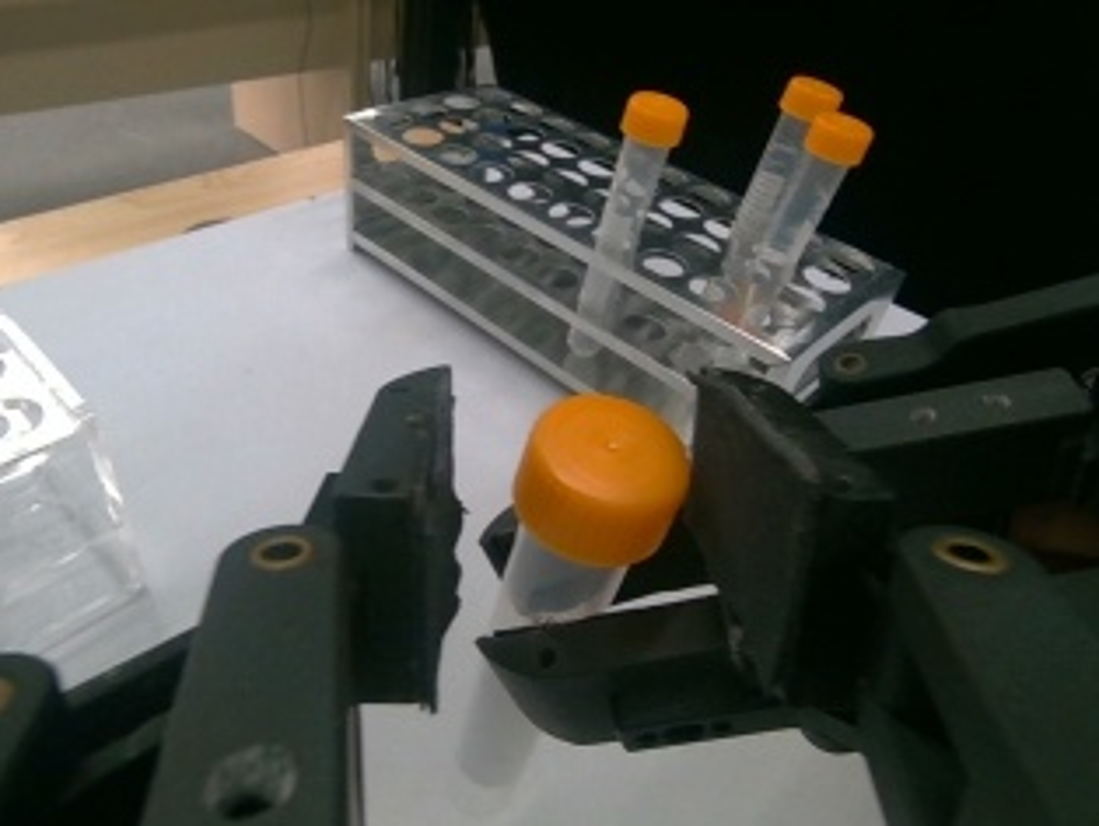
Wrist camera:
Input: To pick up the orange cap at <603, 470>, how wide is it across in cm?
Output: 2.0 cm
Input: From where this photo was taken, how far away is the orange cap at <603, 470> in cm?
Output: 9.4 cm
